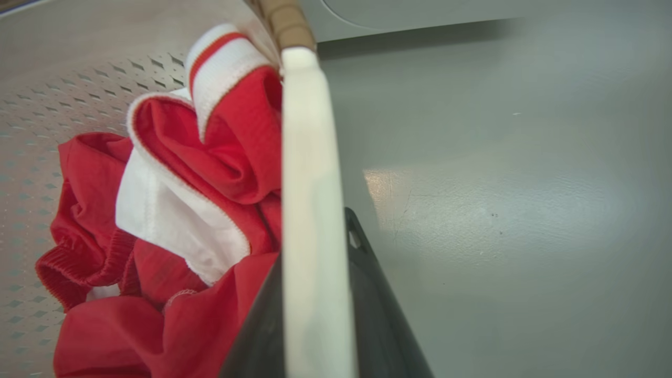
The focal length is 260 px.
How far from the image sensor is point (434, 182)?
0.606 feet

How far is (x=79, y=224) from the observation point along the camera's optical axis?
0.551 ft

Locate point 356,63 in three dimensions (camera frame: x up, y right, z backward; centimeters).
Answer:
(11.2, 1.6, -19.9)

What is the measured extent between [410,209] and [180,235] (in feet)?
0.47

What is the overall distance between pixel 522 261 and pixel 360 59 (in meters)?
0.19

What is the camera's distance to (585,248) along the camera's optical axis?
0.16 meters

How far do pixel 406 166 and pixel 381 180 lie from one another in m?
0.02

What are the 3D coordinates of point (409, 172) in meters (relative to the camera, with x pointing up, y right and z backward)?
(0.026, 0.053, -0.189)

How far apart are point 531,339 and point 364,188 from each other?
15.4 centimetres

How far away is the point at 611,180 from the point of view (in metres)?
0.16

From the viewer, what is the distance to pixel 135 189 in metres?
0.12

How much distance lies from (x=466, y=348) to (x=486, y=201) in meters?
0.10

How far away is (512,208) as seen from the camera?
0.17 meters

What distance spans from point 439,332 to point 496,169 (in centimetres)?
12.0

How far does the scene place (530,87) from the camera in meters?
0.17

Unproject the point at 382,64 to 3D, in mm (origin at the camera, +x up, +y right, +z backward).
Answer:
(109, 35, -194)

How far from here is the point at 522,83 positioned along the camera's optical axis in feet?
0.56

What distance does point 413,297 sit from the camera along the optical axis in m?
0.19
